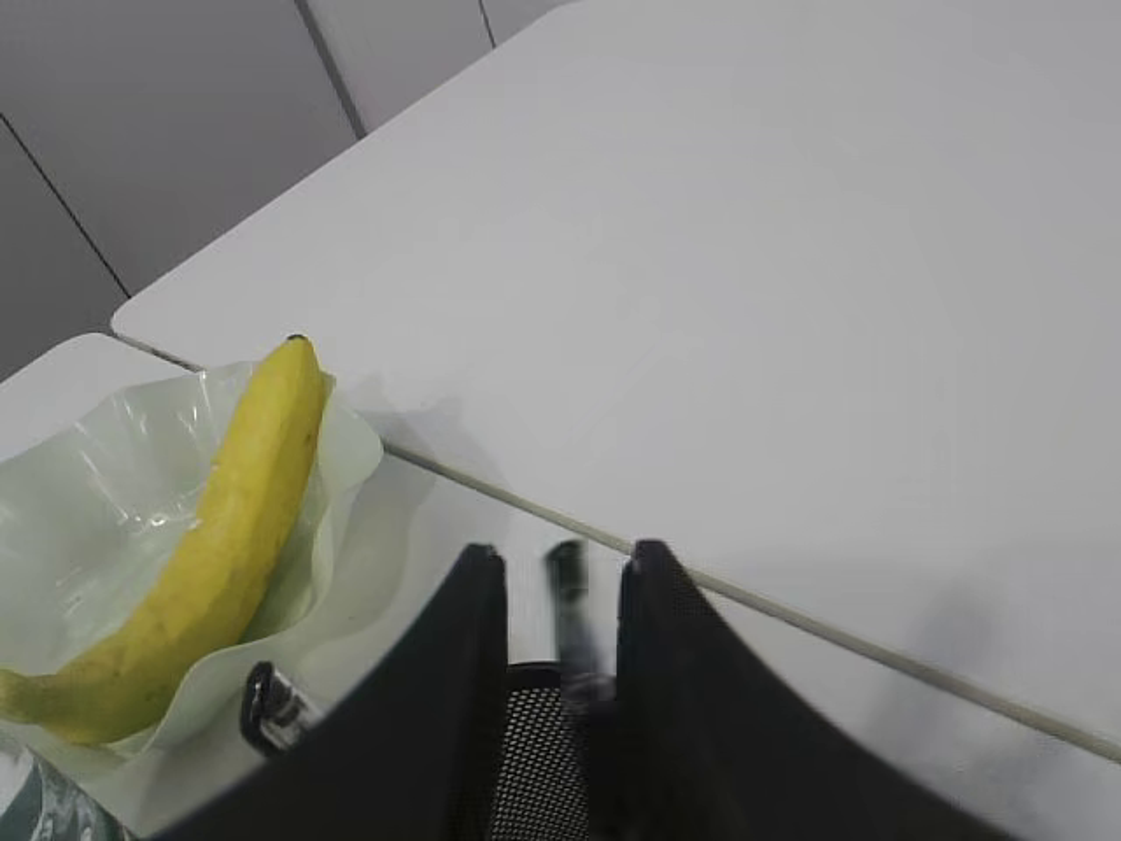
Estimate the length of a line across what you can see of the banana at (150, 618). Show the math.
True span: about 16.2 cm
Endpoints: (53, 733), (321, 418)
Apparent span = sqrt((321 - 53)^2 + (733 - 418)^2) = 414 px
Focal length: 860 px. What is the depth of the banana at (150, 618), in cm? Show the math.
Distance = focal length * true span / apparent span = 860 * 16.2 / 414 = 33.7 cm
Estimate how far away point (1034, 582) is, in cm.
29.8
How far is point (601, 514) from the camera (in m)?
0.376
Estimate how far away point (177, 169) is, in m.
1.250
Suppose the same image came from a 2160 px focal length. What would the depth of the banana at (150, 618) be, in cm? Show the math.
Distance = focal length * true span / apparent span = 2160 * 16.2 / 414 = 84.5 cm
